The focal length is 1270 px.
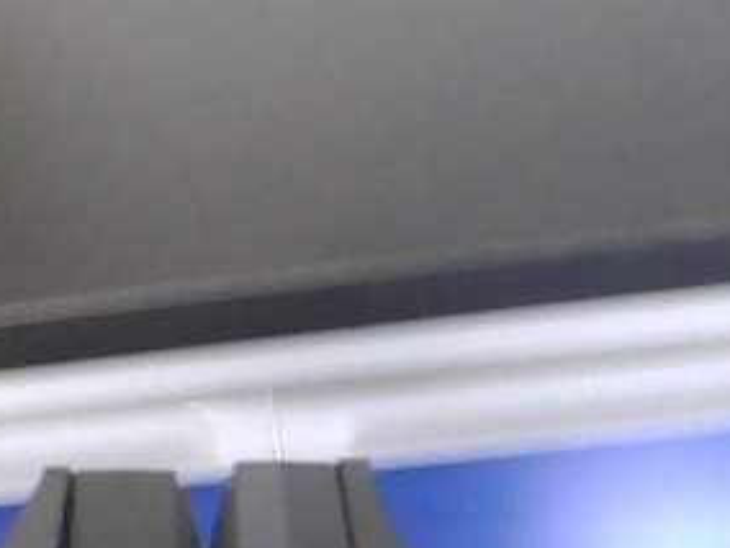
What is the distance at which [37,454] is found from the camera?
38.6cm

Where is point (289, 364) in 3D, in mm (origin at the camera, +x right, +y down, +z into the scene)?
(-22, 27, 375)

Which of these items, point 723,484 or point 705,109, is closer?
point 705,109

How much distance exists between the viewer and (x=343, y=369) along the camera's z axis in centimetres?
37.9

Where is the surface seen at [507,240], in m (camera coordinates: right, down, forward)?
(0.039, -0.009, 0.359)

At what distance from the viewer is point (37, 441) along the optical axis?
0.38 m

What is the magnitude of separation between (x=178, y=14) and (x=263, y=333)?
0.572 ft

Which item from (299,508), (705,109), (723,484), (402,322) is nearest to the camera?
(299,508)

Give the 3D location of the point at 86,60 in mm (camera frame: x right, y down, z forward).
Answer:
(-103, -80, 463)

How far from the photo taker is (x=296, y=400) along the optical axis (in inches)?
15.22

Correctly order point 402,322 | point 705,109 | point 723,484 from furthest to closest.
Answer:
1. point 723,484
2. point 705,109
3. point 402,322

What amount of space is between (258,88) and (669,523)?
20.5 cm

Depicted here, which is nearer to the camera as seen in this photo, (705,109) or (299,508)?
(299,508)

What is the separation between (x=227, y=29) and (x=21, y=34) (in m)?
0.08

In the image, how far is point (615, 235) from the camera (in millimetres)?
359

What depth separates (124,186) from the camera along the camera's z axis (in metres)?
0.39

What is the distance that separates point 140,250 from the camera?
368 mm

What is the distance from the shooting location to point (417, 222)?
0.37 m

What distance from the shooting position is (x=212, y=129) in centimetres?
41.6

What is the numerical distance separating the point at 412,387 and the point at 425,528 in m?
0.07

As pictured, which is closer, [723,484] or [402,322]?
[402,322]

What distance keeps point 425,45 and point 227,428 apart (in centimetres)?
15.4
